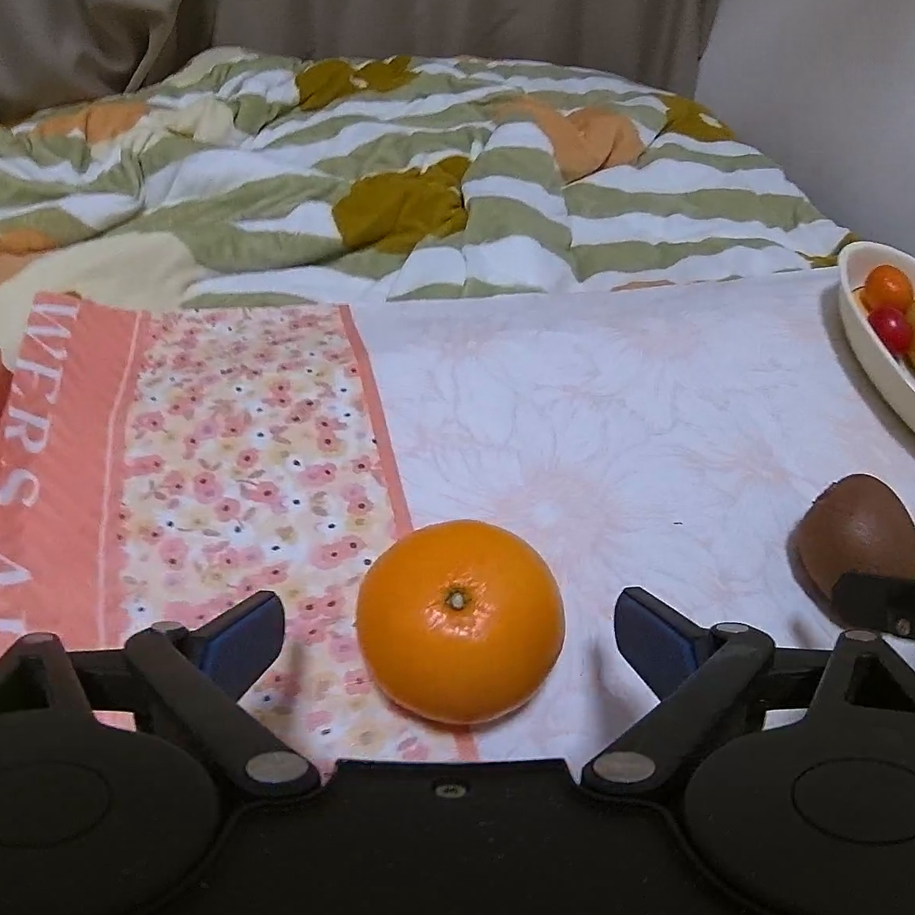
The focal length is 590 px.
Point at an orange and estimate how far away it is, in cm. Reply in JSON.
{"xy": [461, 613], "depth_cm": 14.5}
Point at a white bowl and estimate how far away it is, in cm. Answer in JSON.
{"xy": [895, 382], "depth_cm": 24.3}
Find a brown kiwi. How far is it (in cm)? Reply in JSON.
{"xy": [856, 525], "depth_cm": 18.1}
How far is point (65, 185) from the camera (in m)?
0.59
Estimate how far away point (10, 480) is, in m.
0.19
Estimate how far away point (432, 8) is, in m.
0.99
